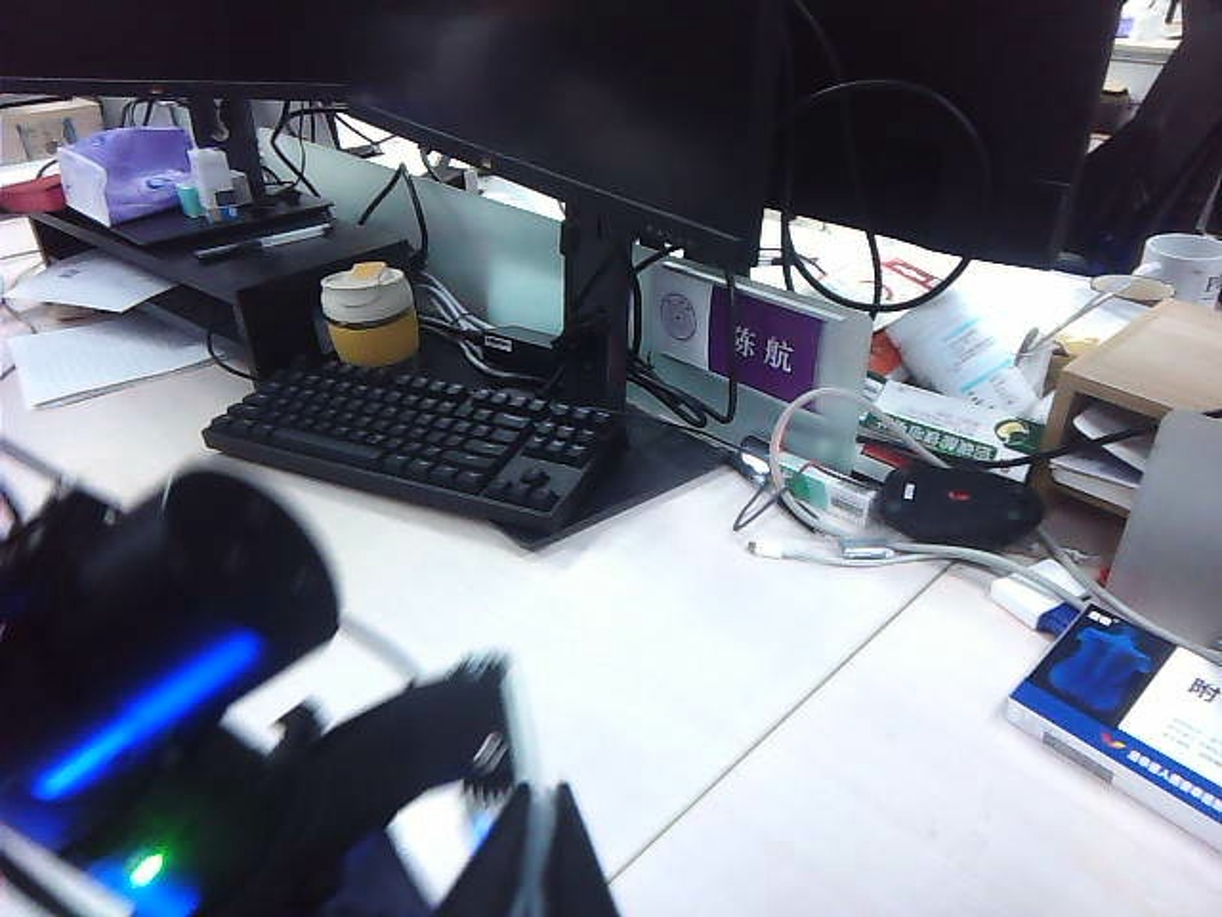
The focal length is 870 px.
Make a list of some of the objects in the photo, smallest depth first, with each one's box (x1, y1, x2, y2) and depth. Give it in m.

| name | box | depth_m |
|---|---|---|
| black computer monitor | [353, 0, 781, 269] | 0.489 |
| blue and white box | [1006, 608, 1222, 850] | 0.496 |
| black computer monitor | [790, 0, 1121, 267] | 0.569 |
| white paper | [1050, 455, 1142, 508] | 0.611 |
| white paper | [1073, 403, 1153, 472] | 0.615 |
| white cable | [748, 541, 1086, 611] | 0.650 |
| black keyboard | [202, 363, 621, 533] | 0.693 |
| purple name plate | [708, 287, 823, 401] | 0.696 |
| white paper | [645, 269, 712, 369] | 0.752 |
| yellow cup | [321, 262, 420, 367] | 0.811 |
| purple tissue pack | [57, 126, 193, 225] | 0.914 |
| white paper | [10, 313, 210, 409] | 0.941 |
| white paper | [8, 250, 174, 313] | 0.993 |

